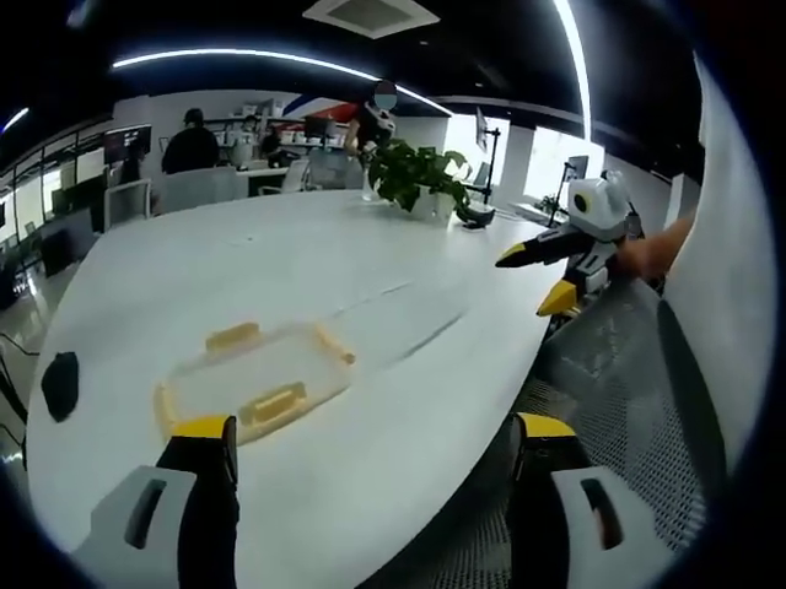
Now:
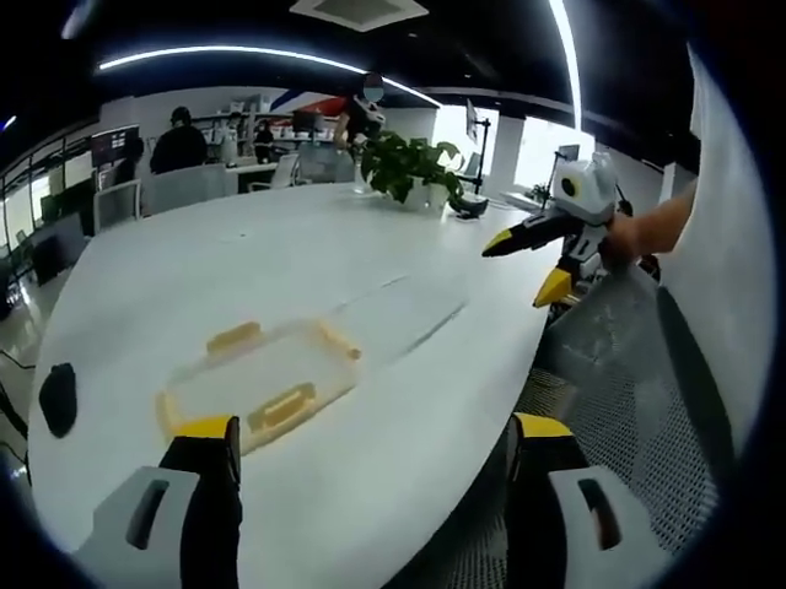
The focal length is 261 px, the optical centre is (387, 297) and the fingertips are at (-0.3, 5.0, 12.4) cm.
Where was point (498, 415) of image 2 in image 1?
[488, 424]
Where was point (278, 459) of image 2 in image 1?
[269, 455]
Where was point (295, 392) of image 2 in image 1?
[286, 390]
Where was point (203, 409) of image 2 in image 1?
[200, 406]
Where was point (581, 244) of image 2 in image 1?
[589, 259]
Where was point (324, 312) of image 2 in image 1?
[323, 316]
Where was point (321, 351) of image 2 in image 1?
[317, 354]
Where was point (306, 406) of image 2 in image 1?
[296, 405]
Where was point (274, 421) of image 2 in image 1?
[264, 417]
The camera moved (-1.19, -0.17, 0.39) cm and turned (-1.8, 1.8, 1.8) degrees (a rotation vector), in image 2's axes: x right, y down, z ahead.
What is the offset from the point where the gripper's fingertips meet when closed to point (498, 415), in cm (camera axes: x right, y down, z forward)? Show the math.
Match in image 1: (488, 424)
Lens distortion: significant, but it mostly cancels in the depth
Corrected for the turn = (488, 424) rotated by (1.8, -1.8, -1.8) degrees = (481, 410)
Disparity in x = 481 - 498 = -17 px
Pixels from centre = 481 - 387 = 94 px
Depth = (focal length * move right - pixels from centre * move ahead) / disparity = (261 * (-1.19) - 94 * 0.39) / (-17) = (-310.59 - 36.66) / (-17) = -347.25 / (-17) = 20.4 cm
Right of the camera: about 10.0 cm
Down from the camera: about 10.6 cm
From the fingertips = (right, down, depth) - fingertips = (10.0, 10.6, 20.4) - (-0.3, 5.0, 12.4) = (10.3, 5.6, 8.0) cm
Between the fingers? no
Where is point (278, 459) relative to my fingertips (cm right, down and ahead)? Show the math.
Match in image 1: (269, 455)
Lens distortion: too large to triangulate
Estimated depth: about 15.0 cm
Right of the camera: about -7.9 cm
Down from the camera: about 11.7 cm
From the fingertips = (right, down, depth) - fingertips = (-7.9, 11.7, 15.0) - (-0.3, 5.0, 12.4) = (-7.6, 6.7, 2.6) cm
Between the fingers? no
